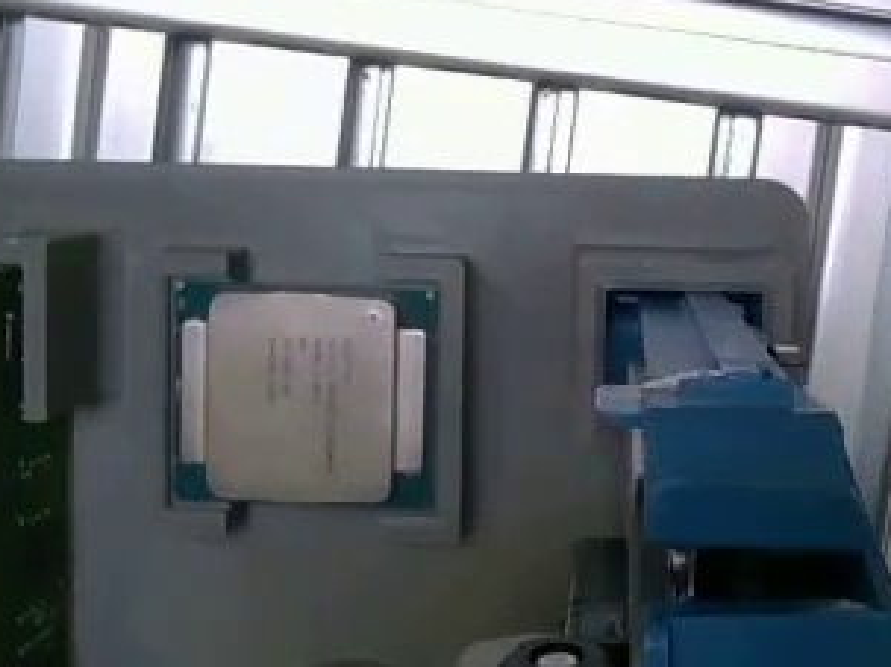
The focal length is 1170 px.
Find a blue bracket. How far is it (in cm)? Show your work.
Pixel: (768, 630)
Edges: (651, 601), (887, 571)
Apparent span = √((887 − 651)² + (601 − 571)²) = 238 px
Actual span ≈ 2.3 cm
Depth = focal length × actual span ÷ apparent span = 1170 × 2.3 ÷ 238 = 11.3 cm
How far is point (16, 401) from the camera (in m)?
0.227
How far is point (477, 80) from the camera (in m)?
0.253
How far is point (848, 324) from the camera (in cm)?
25.5
